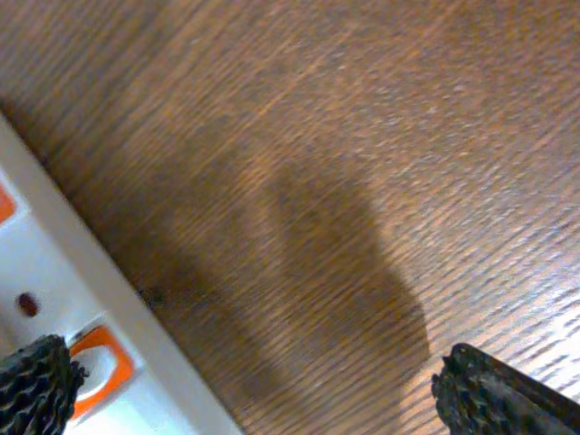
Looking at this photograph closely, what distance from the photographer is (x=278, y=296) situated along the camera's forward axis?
116 mm

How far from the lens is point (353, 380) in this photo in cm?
11.4

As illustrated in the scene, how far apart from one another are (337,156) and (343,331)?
50 mm

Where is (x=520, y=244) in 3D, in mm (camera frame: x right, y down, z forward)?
(60, 7, 106)

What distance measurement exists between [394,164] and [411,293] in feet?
0.117

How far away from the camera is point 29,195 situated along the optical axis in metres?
0.103

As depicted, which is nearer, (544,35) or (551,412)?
(551,412)

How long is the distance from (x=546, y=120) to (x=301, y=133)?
62 mm

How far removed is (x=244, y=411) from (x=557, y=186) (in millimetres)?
107

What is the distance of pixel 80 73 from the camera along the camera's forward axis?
0.394ft

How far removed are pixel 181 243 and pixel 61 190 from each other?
0.045m

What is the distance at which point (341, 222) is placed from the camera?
112mm

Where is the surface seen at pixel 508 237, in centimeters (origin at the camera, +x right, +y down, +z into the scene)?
(5.7, 0.5, 10.6)

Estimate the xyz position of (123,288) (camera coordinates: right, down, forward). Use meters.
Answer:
(-0.049, 0.021, 0.113)

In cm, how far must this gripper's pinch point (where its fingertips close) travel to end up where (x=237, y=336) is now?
2.5

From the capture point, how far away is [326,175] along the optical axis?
112 mm

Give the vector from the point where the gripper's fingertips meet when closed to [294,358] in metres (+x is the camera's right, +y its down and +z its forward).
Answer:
(0.008, 0.007, 0.022)

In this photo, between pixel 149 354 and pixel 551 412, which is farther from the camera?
pixel 149 354

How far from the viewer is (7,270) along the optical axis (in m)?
0.097

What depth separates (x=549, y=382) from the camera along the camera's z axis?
0.107m

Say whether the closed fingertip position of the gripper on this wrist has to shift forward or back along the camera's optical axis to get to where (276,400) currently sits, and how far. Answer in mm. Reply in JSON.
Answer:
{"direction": "forward", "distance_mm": 23}

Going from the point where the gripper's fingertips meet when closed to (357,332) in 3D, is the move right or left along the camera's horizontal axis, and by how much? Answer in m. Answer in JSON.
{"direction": "right", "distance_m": 0.026}

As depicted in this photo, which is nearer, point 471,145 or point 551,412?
point 551,412

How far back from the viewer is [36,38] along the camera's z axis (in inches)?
4.77

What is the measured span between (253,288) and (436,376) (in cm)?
5.6
